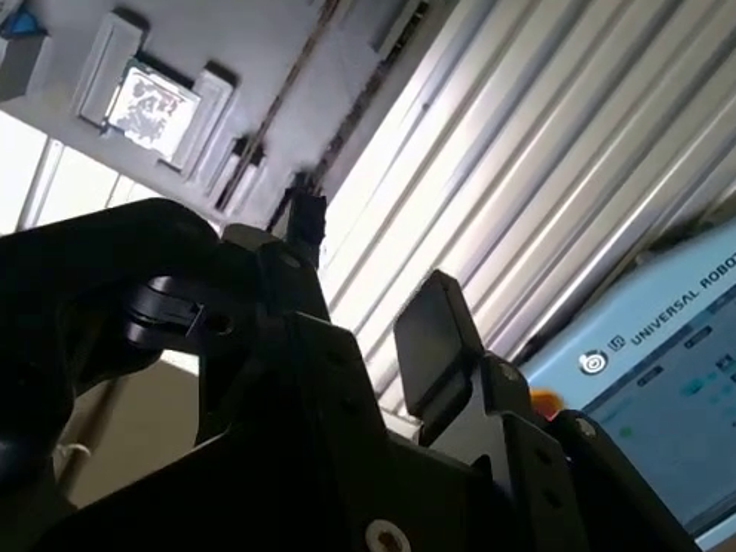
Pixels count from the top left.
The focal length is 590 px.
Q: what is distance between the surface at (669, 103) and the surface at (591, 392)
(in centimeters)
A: About 17.1 centimeters.
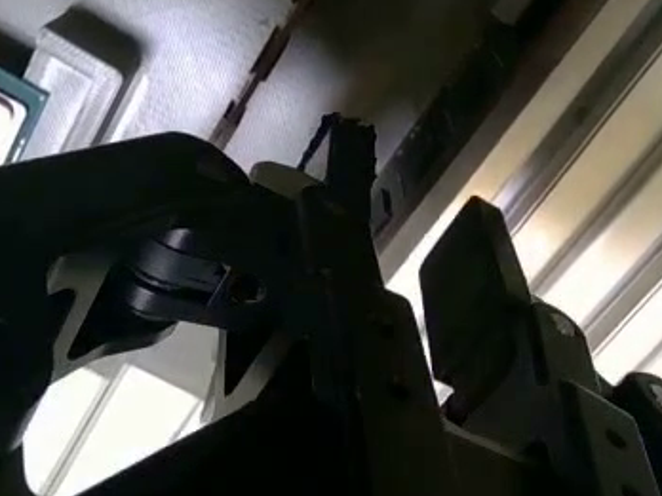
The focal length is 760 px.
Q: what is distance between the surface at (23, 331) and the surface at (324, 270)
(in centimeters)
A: About 3.9 centimeters.
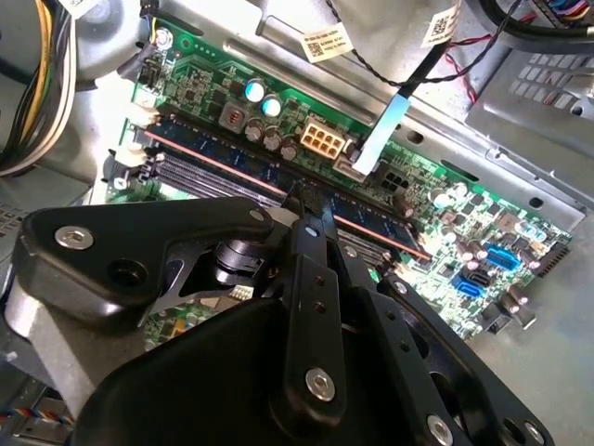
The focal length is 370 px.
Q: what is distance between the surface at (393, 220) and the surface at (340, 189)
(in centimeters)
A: About 3.1 centimeters.
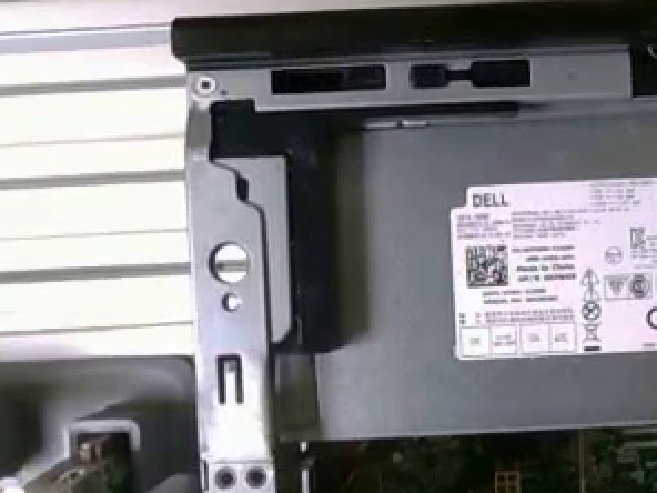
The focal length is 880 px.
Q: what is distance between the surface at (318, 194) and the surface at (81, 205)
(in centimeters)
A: About 20.5 centimeters.
